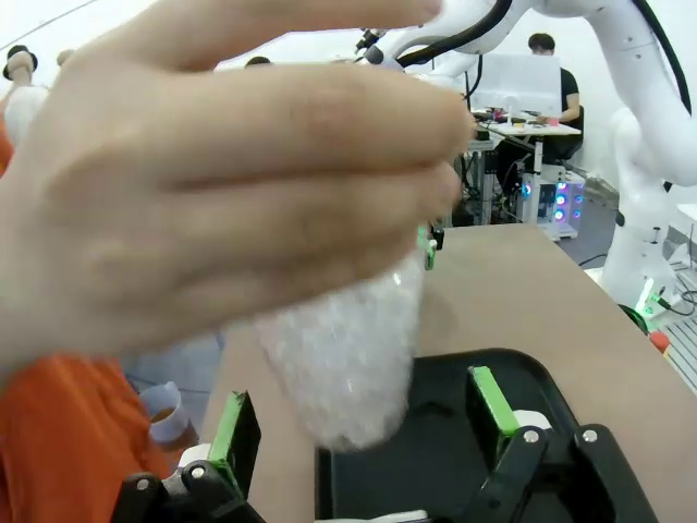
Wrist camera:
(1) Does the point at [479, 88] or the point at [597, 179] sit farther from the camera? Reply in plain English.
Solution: the point at [597, 179]
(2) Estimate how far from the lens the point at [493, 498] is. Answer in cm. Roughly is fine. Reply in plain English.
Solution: Looks like 8 cm.
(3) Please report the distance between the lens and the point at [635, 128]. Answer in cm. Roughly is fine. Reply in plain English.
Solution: About 53 cm.
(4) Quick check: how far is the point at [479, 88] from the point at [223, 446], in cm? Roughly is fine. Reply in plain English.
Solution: It comes to 250 cm.
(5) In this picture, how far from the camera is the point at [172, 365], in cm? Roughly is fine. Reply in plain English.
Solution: Estimated at 175 cm.
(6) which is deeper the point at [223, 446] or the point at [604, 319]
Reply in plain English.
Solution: The point at [604, 319] is further.
